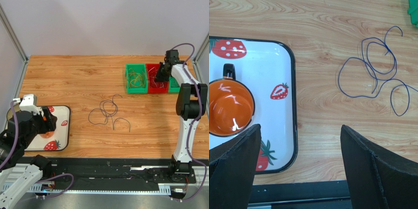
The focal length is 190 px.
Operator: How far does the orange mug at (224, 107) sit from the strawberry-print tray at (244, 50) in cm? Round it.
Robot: 13 cm
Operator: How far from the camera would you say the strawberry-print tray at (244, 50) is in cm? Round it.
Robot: 38 cm
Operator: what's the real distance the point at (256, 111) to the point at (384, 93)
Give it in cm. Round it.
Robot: 30 cm
